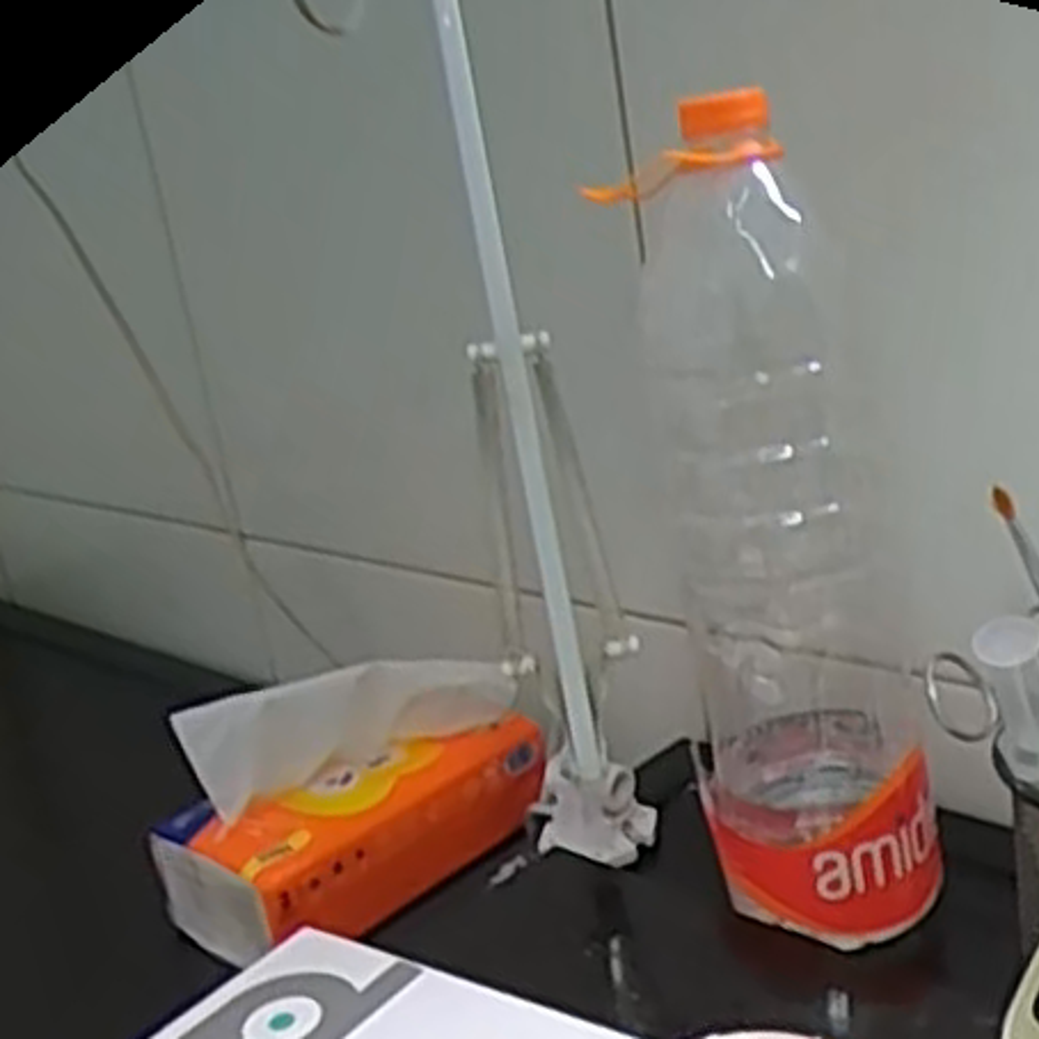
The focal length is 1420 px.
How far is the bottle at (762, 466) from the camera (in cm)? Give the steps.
Edge pixels: (692, 97), (849, 949)
Real size ≈ 32.7 cm
Apparent size = √((849 − 692)² + (949 − 97)²) = 866 px
Depth = focal length × real size / apparent size = 1420 × 32.7 / 866 = 53.6 cm
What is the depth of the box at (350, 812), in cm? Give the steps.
Edge pixels: (150, 853), (546, 750)
Real size ≈ 20.5 cm
Apparent size = √((546 − 150)² + (853 − 750)²) = 409 px
Depth = focal length × real size / apparent size = 1420 × 20.5 / 409 = 71.2 cm
